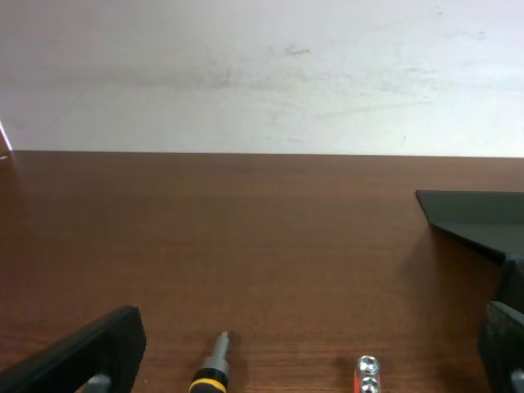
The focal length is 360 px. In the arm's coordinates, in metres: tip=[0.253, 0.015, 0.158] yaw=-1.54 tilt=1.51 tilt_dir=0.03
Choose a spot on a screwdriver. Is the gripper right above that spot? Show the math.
Screwdriver: pixel (214, 365)
Where the gripper would land: below the picture
Offset right in the picture ≈ -0.067 m
Offset up in the picture ≈ 0.091 m
Picture right, in the arm's axes = (cos(yaw), sin(yaw)) = (cos(-1.54), sin(-1.54)) = (0.031, -1.000)
Picture up, in the arm's axes = (-sin(yaw), cos(yaw)) = (1.000, 0.031)
Move = offset right × picture right + offset up × picture up = -0.067 × (0.031, -1.000) + 0.091 × (1.000, 0.031) = (0.089, 0.070) m
New position = tip + move = (0.253, 0.015) + (0.089, 0.070) = (0.342, 0.085) m
Length of the move = √(0.089² + 0.070²) = 0.113 m
Lined up (within 0.02 m)? 0.113 ≥ 0.02, so no
